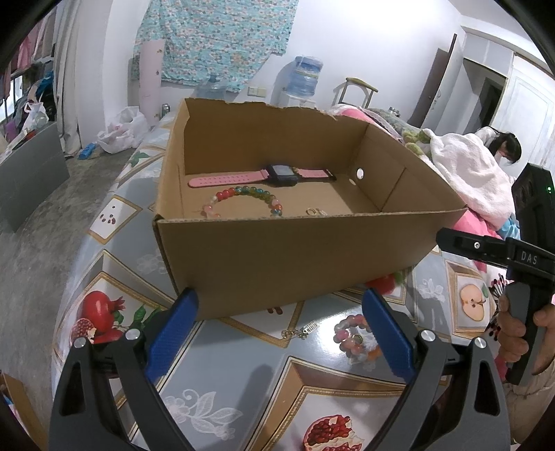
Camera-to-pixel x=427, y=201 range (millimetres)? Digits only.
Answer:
227
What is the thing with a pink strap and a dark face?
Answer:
A wristwatch
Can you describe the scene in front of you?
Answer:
An open cardboard box sits on a table covered with a cloth printed with fruit and flowers, and a few accessories lie inside it and on the cloth. Black gripper fingers reach in from the bottom, and someone on the right is holding another black gripper device. Behind the table are a blue patterned cloth at the window, a large water bottle and a pile of fabrics.
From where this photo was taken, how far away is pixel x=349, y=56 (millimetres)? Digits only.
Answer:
1399
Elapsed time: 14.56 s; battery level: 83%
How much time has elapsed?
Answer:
The elapsed time is 14.56 s.
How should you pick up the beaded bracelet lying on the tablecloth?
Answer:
Grip a few of its beads gently and lift it slowly, so the string isn't stretched or snapped.
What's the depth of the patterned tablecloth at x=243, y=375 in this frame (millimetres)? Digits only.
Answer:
130
